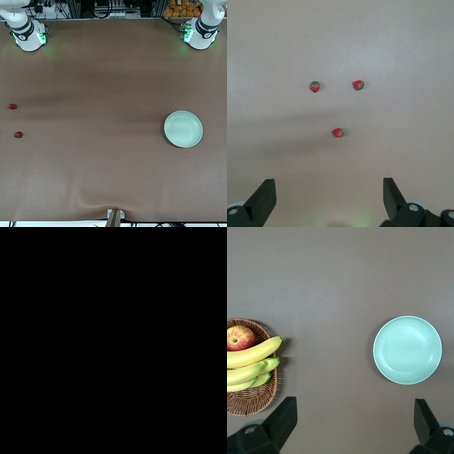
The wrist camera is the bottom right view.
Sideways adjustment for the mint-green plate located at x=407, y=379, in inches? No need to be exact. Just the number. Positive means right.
5

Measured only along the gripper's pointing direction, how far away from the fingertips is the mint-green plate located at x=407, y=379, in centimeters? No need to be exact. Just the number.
42

